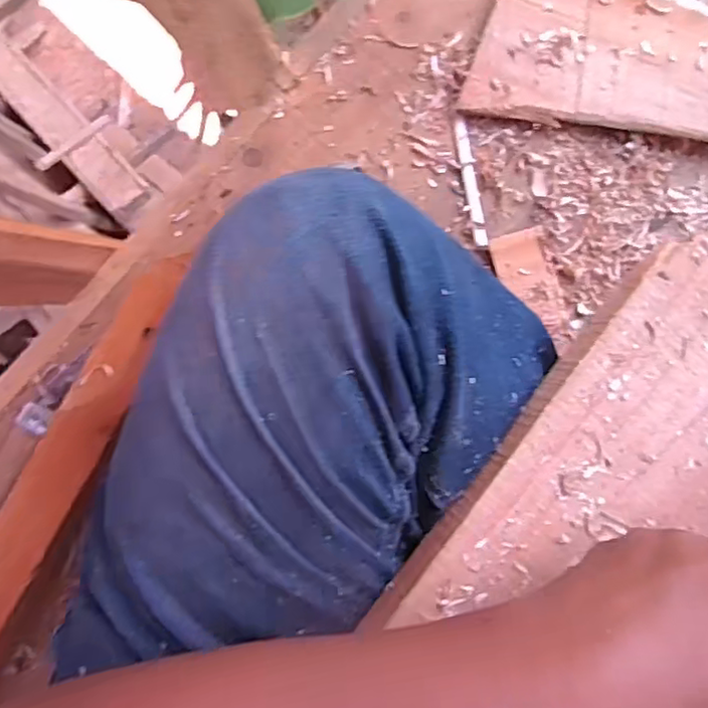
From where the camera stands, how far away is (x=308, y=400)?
0.972 ft

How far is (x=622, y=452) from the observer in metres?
0.337

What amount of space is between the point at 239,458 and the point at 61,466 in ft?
0.830

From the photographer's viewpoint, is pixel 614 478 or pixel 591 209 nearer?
pixel 614 478

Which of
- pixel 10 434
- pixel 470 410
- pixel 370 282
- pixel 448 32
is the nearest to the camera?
pixel 370 282

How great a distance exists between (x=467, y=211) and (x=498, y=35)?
5.72 inches

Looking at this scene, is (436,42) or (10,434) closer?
(436,42)

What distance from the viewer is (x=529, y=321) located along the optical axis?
371mm

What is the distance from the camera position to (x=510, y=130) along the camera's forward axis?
0.490 m

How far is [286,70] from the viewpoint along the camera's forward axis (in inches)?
19.47

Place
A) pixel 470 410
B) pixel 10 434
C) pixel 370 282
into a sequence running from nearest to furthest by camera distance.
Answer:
1. pixel 370 282
2. pixel 470 410
3. pixel 10 434

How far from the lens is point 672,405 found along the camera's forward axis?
1.117 feet

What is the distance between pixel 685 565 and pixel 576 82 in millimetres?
369

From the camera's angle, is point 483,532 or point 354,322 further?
point 483,532

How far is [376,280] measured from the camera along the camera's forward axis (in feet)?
0.941

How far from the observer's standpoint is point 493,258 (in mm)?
497

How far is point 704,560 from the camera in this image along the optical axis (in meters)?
0.254

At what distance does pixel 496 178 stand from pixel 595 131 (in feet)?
0.312

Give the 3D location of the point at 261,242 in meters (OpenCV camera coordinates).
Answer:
(-0.039, -0.052, 0.291)

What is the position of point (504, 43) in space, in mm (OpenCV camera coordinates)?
(120, -251, 464)

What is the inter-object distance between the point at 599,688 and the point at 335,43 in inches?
18.29

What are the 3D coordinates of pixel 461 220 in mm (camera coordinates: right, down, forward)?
(89, -111, 501)

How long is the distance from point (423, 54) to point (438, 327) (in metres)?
0.291
